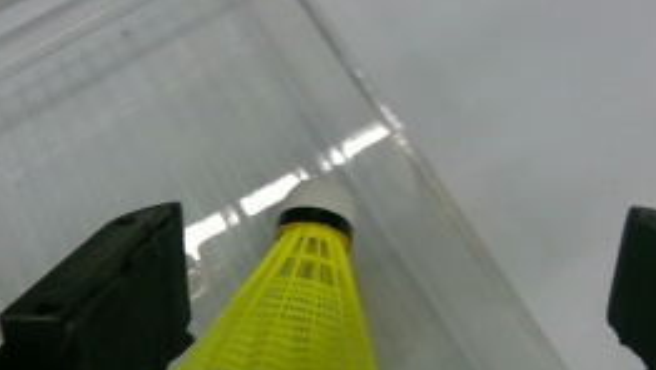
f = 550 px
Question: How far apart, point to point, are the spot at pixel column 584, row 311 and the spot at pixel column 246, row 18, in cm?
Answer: about 18.0 cm

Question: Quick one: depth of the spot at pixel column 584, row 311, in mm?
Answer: about 190 mm

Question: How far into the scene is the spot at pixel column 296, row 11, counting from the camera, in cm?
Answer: about 23.8 cm

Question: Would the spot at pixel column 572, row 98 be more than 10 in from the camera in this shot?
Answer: no

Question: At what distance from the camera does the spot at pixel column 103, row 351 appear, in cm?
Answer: about 7.0 cm

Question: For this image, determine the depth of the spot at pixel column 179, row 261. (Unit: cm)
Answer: about 9.5 cm

